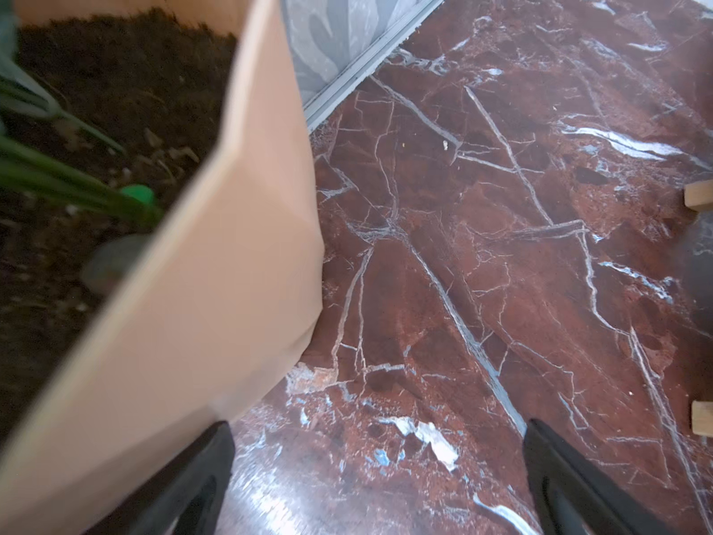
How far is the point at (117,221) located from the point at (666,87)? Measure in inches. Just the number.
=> 16.4
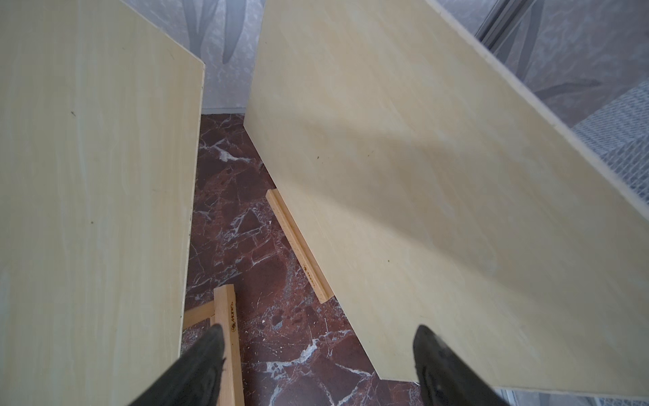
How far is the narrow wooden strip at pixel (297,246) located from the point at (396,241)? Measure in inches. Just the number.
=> 6.8
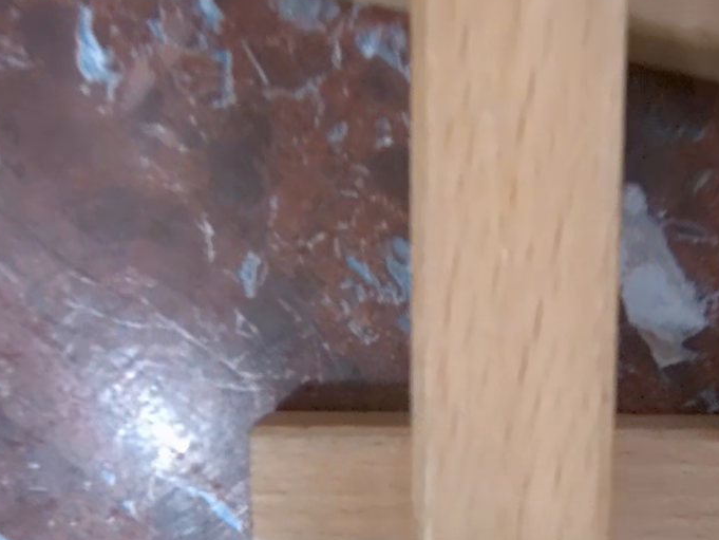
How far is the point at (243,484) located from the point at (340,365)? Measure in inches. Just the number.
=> 1.0
